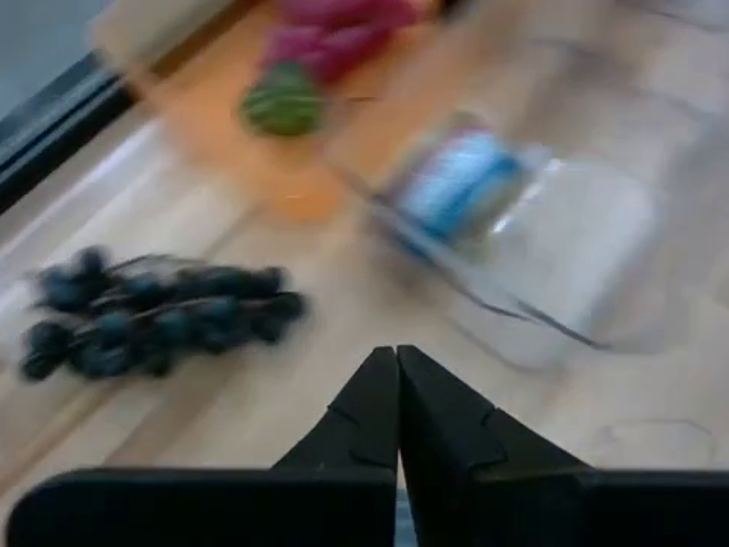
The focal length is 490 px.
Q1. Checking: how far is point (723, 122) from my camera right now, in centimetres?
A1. Point (723, 122) sits about 33.6cm away.

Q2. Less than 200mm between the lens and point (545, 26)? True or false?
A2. False.

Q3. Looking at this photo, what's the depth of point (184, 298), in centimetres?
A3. The depth is 27.8cm.

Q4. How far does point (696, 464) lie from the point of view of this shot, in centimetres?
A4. Roughly 26.0cm.

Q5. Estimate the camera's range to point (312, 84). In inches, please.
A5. It's roughly 12.5in from the lens.

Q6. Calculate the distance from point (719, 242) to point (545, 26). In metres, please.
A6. It comes to 0.196m.

